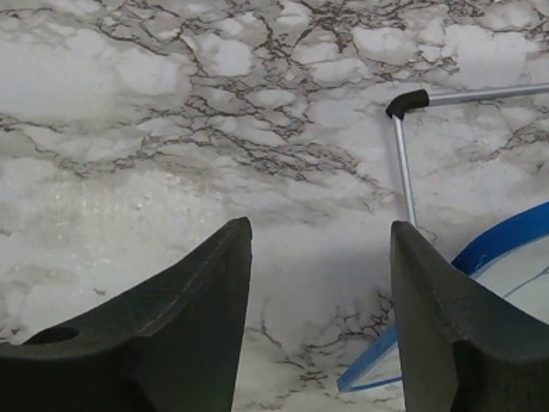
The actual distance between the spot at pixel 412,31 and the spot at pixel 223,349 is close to 26 centimeters.
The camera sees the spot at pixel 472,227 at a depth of 31 centimeters.
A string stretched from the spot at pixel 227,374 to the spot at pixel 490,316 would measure 6 centimeters.
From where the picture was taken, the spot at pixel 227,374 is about 12 centimeters away.
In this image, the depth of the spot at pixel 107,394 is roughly 6 centimeters.
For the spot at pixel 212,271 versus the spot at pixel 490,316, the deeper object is the spot at pixel 212,271.
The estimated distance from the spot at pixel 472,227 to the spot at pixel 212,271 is 24 centimeters.
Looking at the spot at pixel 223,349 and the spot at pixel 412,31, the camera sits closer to the spot at pixel 223,349.
